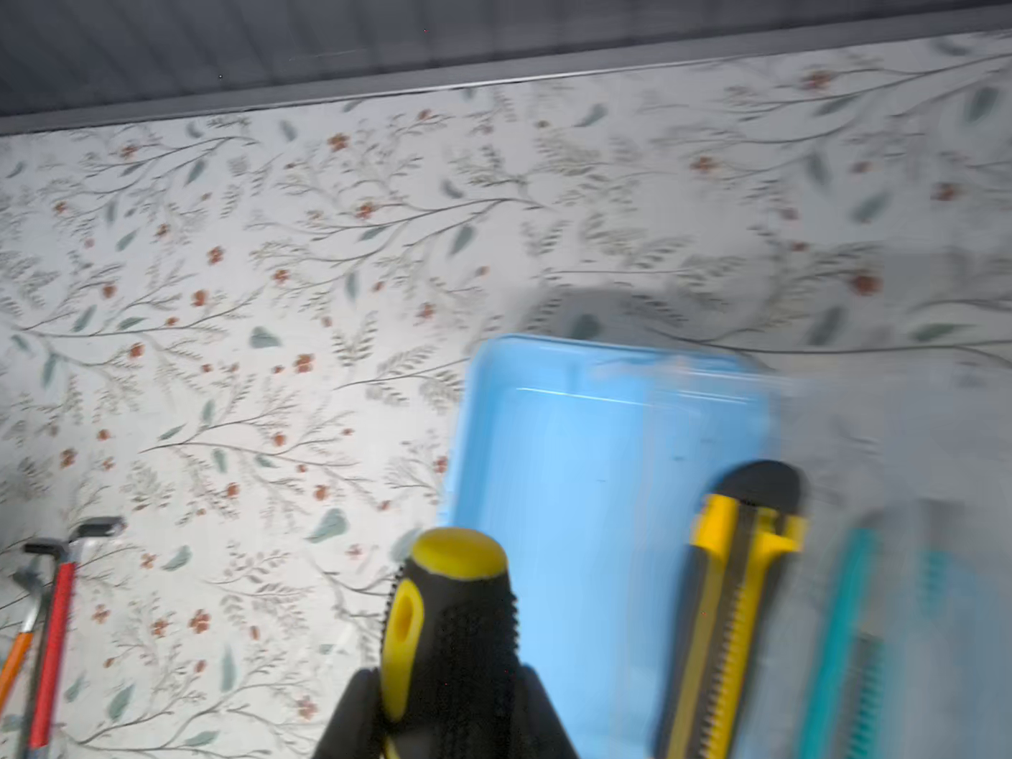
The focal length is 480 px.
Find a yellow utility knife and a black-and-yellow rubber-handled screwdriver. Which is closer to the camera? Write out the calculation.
Yellow utility knife: pixel (750, 528), depth ≈ 20.9 cm
Black-and-yellow rubber-handled screwdriver: pixel (449, 653), depth ≈ 7.3 cm
Depths: 7.3 < 20.9
Closer: black-and-yellow rubber-handled screwdriver
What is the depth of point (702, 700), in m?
0.203
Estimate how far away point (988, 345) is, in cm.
28.1
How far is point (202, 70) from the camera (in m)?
0.492
